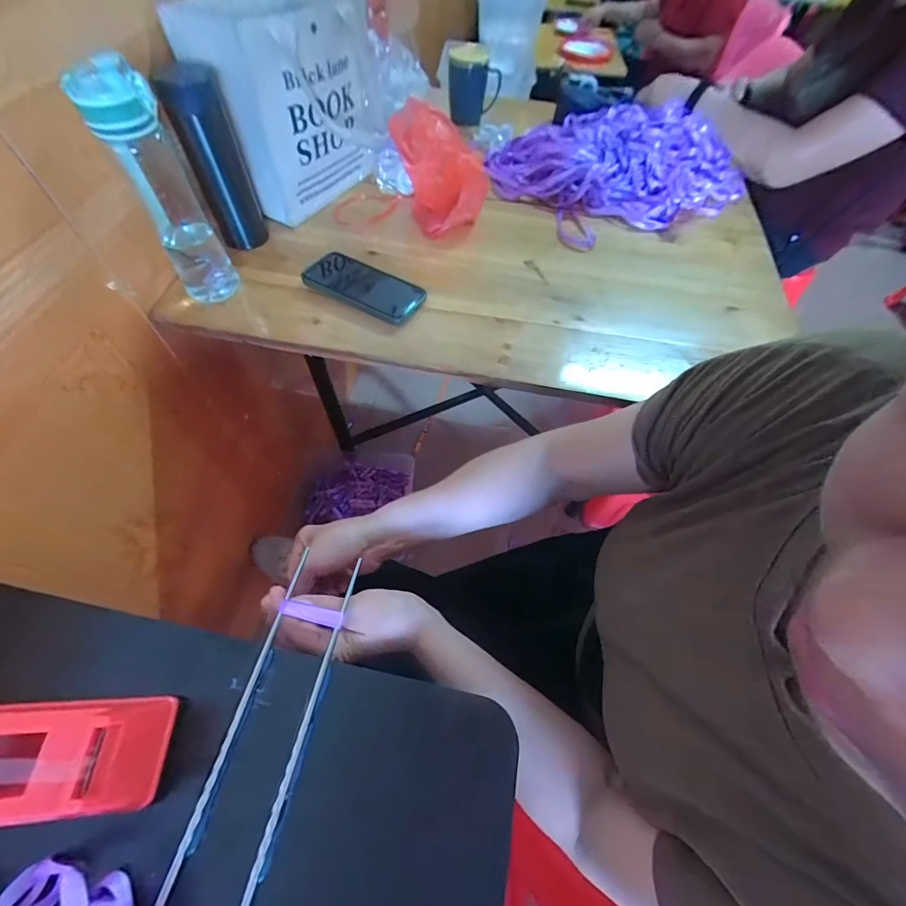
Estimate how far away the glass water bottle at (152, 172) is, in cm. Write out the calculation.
Edges: (88, 58), (234, 295)
Real span ≈ 31.9 cm
Span in the image = √((234 − 88)² + (295 − 58)²) = 278 px
Focal length ≈ 400 px
Depth = focal length × real span ÷ span in the image = 400 × 31.9 ÷ 278 = 45.9 cm
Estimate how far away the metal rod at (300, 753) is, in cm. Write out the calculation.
Edges: (361, 561), (247, 905)
Real span ≈ 26.4 cm
Span in the image = √((361 − 247)² + (905 − 561)²) = 362 px
Depth = focal length × real span ÷ span in the image = 400 × 26.4 ÷ 362 = 29.2 cm
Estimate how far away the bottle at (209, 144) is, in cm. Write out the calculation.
Edges: (174, 60), (260, 246)
Real span ≈ 28.1 cm
Span in the image = √((260 − 174)² + (246 − 60)²) = 205 px
Depth = focal length × real span ÷ span in the image = 400 × 28.1 ÷ 205 = 54.8 cm
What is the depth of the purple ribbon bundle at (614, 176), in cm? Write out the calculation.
Edges: (498, 195), (724, 145)
Real span ≈ 40.9 cm
Span in the image = √((724 − 498)² + (195 − 145)²) = 231 px
Depth = focal length × real span ÷ span in the image = 400 × 40.9 ÷ 231 = 70.8 cm
